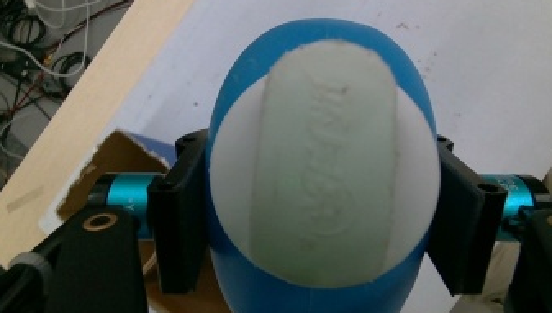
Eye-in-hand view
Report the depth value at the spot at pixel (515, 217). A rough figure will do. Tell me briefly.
It's 0.08 m away.
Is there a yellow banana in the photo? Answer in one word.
No
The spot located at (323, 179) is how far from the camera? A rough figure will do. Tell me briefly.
That's 0.07 m.
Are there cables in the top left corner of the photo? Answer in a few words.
Yes, several tangled cables
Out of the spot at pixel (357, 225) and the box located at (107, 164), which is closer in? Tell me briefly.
That would be the spot at pixel (357, 225).
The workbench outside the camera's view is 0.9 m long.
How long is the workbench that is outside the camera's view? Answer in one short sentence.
The workbench is 0.9 m long.
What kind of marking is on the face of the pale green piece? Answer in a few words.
Raised or pressed lettering
